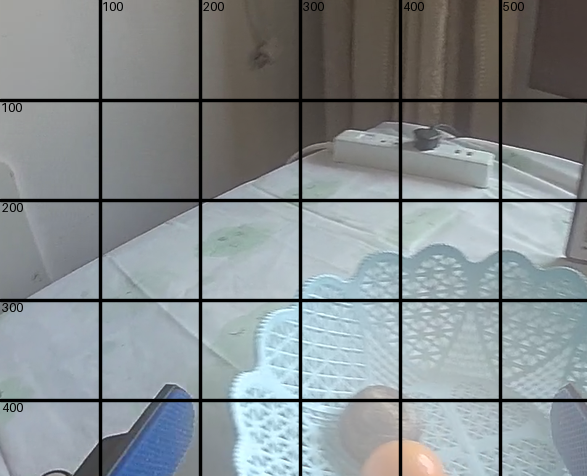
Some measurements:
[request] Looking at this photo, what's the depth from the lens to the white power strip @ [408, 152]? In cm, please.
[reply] Around 48.6 cm.
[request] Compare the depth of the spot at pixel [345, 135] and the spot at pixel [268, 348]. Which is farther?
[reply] The spot at pixel [345, 135].
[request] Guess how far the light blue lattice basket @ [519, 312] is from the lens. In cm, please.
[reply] Around 23.8 cm.
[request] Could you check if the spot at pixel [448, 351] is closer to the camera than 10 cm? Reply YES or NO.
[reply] NO.
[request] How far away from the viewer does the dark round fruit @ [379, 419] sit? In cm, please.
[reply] Around 19.0 cm.
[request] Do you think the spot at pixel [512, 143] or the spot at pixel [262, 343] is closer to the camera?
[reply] The spot at pixel [262, 343].
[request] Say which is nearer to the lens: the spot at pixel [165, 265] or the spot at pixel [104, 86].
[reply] The spot at pixel [165, 265].
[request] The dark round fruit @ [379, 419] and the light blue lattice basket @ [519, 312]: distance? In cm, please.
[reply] Around 11.4 cm.
